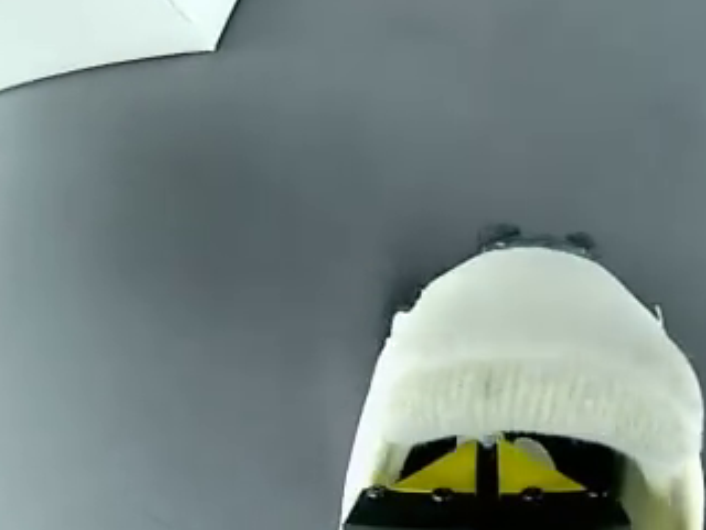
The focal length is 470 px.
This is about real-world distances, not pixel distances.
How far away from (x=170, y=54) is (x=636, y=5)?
0.773 ft

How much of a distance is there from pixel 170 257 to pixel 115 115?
102 mm

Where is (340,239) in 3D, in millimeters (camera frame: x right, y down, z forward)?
(-5, -10, 179)

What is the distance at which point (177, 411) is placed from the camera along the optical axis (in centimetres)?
19.2

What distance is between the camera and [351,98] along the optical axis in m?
0.187

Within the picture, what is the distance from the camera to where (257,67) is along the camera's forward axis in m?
0.206

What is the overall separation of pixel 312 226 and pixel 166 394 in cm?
10.2

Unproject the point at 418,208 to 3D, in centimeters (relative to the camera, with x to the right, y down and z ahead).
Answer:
(2.4, -2.1, 17.1)

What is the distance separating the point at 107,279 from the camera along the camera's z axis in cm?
21.6

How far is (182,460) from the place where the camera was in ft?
0.620

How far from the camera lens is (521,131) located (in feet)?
0.537

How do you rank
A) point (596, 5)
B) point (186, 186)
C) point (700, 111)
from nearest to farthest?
point (700, 111), point (596, 5), point (186, 186)

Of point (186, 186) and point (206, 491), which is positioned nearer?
point (206, 491)

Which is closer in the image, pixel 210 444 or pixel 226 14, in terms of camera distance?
pixel 210 444

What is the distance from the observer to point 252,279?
18.8cm

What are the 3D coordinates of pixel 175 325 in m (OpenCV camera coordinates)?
(-0.082, 0.026, 0.198)

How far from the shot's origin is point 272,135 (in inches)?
7.73

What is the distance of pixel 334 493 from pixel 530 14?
0.214 metres

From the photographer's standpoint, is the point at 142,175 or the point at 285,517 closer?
the point at 285,517

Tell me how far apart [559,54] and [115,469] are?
28.5 cm

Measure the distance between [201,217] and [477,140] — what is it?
12.3cm

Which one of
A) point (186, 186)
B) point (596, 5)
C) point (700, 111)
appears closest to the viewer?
point (700, 111)

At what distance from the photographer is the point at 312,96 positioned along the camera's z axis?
0.194 meters
